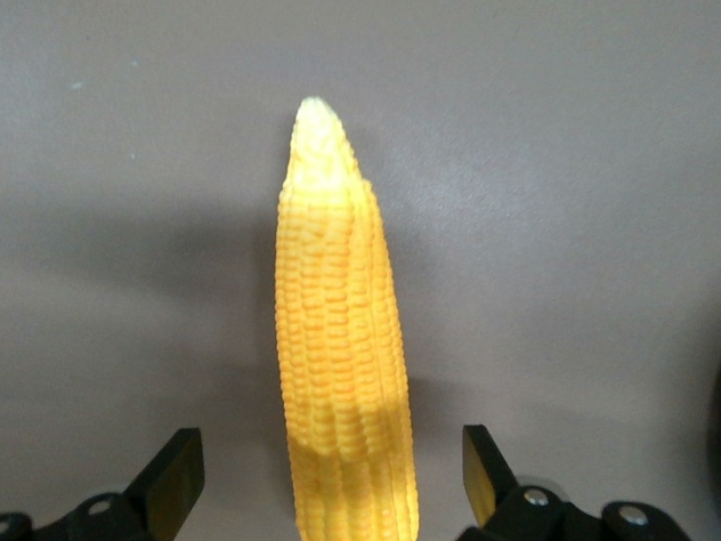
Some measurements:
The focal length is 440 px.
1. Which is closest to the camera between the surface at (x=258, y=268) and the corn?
The corn.
